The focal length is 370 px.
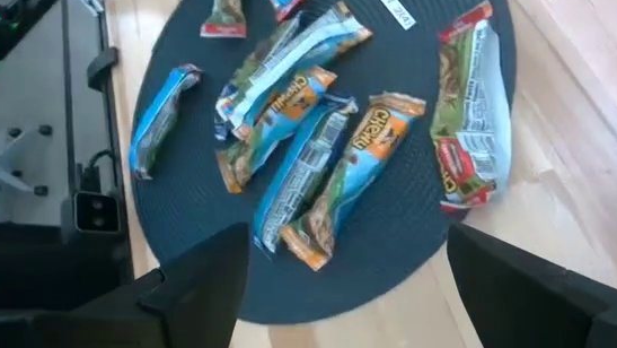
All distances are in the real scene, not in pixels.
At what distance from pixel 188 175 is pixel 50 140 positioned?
2.422 m

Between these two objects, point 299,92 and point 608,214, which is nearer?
point 608,214

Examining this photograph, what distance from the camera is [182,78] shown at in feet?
1.153

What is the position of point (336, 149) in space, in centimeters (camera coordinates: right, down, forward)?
(2.0, -1.7, 26.4)

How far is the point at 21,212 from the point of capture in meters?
2.231

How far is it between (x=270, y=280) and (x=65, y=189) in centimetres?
220.8

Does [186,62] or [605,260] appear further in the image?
[186,62]

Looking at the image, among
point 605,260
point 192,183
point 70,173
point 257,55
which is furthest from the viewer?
point 70,173

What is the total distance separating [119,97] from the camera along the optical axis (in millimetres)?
443

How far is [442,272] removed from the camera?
0.223 m

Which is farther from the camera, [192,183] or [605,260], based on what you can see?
[192,183]

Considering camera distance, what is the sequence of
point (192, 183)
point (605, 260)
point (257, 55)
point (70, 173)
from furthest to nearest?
point (70, 173)
point (192, 183)
point (257, 55)
point (605, 260)

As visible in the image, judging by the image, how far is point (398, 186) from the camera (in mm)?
247

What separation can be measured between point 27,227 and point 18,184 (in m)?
0.735

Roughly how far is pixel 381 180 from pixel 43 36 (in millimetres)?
3242

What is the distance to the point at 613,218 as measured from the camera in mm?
188

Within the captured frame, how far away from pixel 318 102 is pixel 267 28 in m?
0.116

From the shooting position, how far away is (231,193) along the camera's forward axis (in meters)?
0.316

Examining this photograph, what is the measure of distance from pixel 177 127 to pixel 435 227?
270mm

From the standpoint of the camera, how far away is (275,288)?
27.6cm

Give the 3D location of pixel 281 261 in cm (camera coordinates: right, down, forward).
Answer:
(-2.1, 6.7, 27.8)

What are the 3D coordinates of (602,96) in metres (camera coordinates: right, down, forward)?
(0.166, -0.044, 0.202)

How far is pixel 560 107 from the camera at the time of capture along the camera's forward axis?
0.211 m
